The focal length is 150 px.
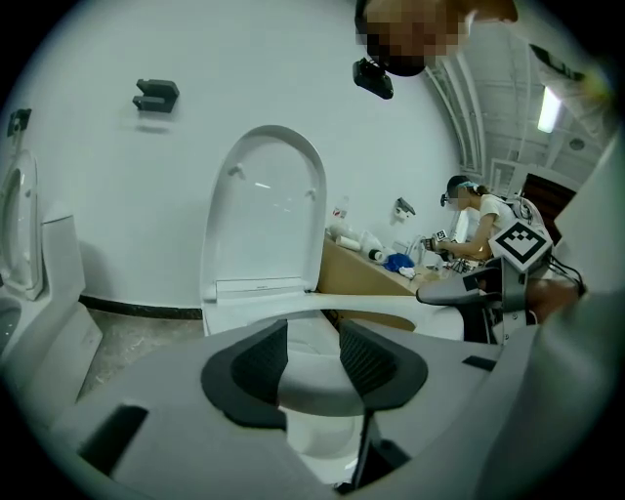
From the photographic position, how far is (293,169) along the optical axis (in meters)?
0.454

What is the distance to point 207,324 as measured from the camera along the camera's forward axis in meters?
0.285

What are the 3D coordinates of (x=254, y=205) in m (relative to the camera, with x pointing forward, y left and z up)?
(0.411, 0.168, 0.125)

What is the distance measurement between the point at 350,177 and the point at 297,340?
88.6 cm

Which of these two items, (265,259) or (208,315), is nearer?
(208,315)

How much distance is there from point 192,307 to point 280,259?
0.642m

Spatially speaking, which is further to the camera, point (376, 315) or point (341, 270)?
point (341, 270)

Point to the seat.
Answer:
(391,305)

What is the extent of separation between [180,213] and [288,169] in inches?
19.53

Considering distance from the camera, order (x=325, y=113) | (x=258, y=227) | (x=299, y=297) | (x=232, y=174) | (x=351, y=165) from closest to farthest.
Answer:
(x=232, y=174) → (x=258, y=227) → (x=299, y=297) → (x=325, y=113) → (x=351, y=165)

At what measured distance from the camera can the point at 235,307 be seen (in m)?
0.370

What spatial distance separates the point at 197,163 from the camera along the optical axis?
46.4cm

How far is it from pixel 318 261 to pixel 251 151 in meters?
0.421

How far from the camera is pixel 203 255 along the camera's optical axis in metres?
0.336

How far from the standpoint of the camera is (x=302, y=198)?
1.636ft

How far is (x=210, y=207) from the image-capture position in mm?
308

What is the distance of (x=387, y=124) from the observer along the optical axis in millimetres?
817

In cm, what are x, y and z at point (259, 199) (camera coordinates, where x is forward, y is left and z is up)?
(41.5, 15.5, 14.4)
